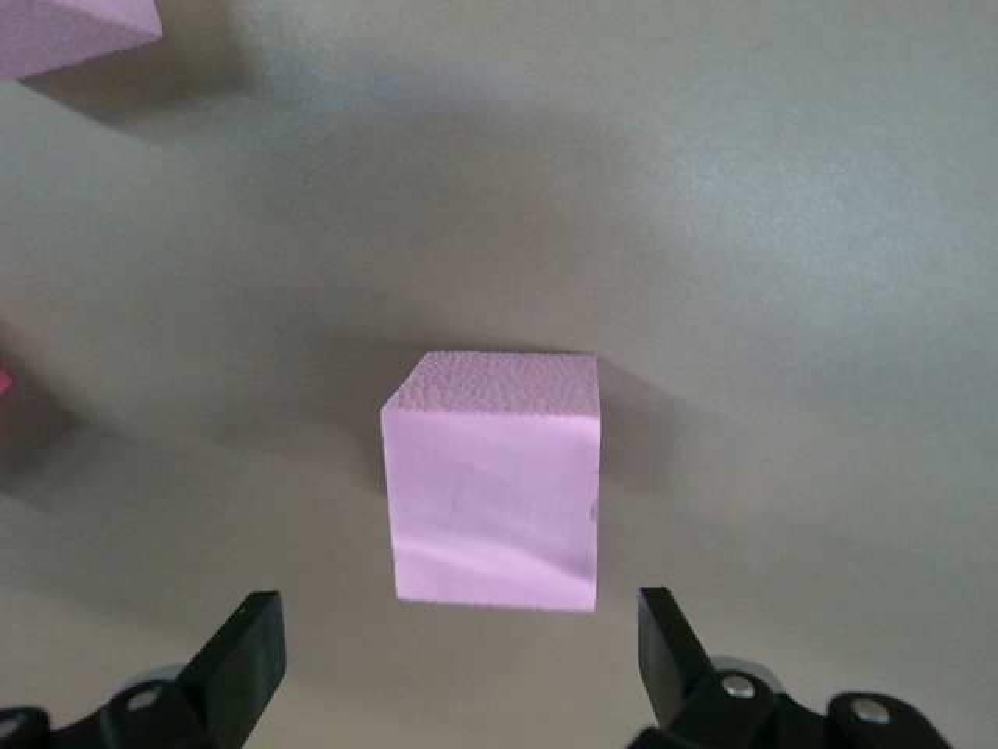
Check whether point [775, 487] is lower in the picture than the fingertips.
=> no
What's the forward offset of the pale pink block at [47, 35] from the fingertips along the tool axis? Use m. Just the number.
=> 0.032
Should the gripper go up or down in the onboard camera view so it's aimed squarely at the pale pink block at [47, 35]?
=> up
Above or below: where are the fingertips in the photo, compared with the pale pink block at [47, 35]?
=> below
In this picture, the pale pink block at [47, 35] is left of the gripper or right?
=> left
